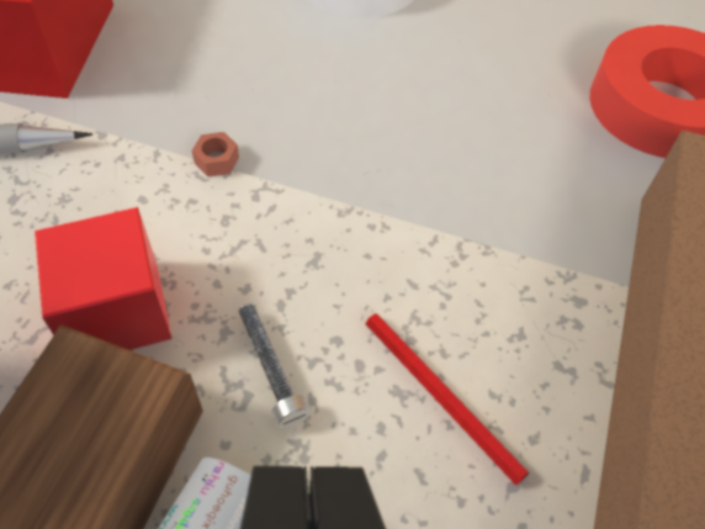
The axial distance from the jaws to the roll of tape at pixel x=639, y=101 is 0.155 meters.
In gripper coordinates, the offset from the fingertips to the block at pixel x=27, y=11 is 0.102 meters to the left, 0.114 meters up and 0.168 meters forward.
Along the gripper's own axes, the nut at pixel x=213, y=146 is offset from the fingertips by 0.031 meters to the left, 0.061 meters up and 0.168 meters forward.
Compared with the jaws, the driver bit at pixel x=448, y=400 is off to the right.
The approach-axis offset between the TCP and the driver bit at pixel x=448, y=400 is 0.081 meters.
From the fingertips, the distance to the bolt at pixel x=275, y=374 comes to 0.089 meters.
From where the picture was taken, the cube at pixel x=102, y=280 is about 0.217 meters away.
